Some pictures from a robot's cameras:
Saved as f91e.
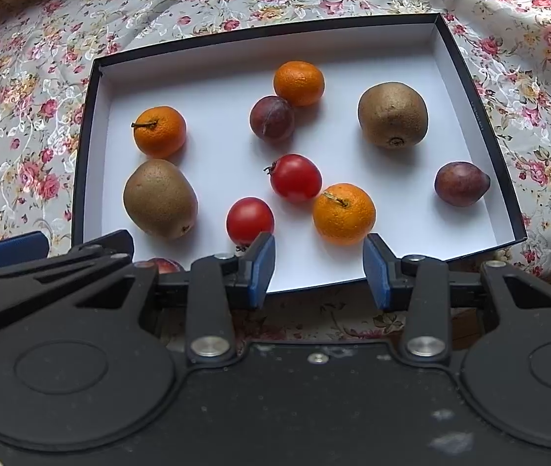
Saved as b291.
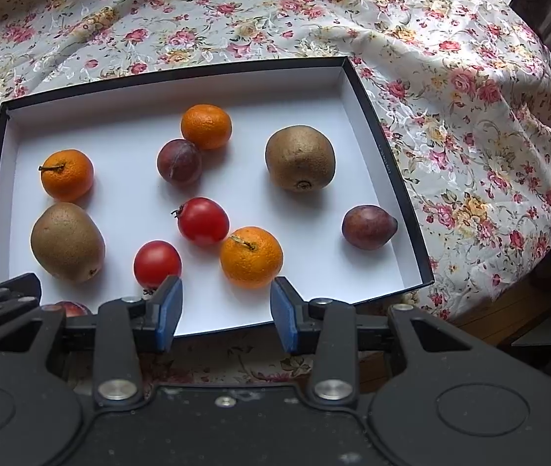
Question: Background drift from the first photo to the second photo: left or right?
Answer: Left.

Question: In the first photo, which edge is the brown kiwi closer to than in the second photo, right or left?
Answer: Right.

